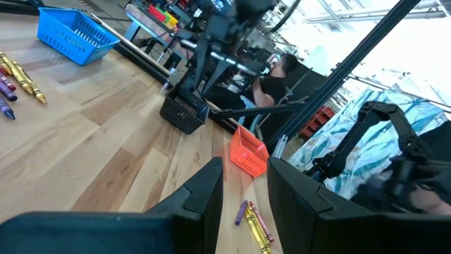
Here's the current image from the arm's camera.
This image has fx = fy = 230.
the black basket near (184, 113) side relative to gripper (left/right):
left
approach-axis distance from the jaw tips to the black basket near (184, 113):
41.2 centimeters
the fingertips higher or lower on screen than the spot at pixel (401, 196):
higher
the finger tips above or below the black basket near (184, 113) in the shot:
below
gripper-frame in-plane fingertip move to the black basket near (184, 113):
left 11.0 centimeters, down 9.3 centimeters
